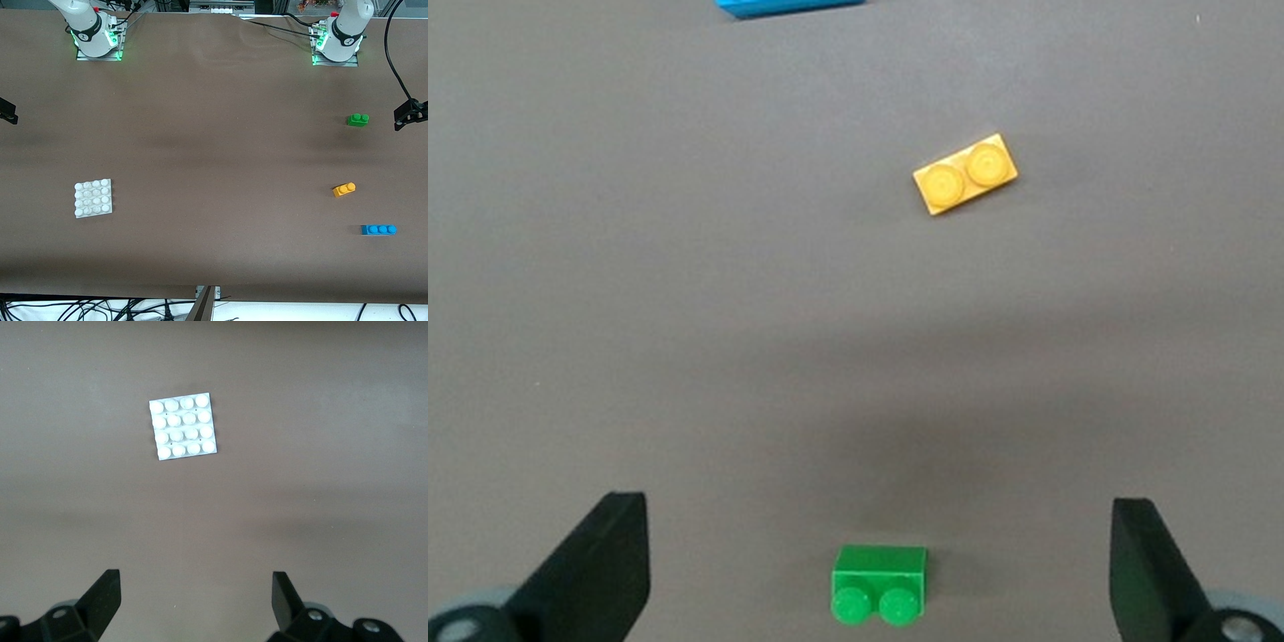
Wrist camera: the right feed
Give the fingertip-relative position of the green brick at (878, 588), gripper frame.
a. 0.028 meters to the right / 0.217 meters up / 0.339 meters forward
b. 0.028 meters to the left / 0.217 meters down / 0.339 meters forward
c. 0.028 meters to the left / 0.217 meters up / 0.339 meters forward
d. 0.028 meters to the right / 0.217 meters down / 0.339 meters forward
-> b
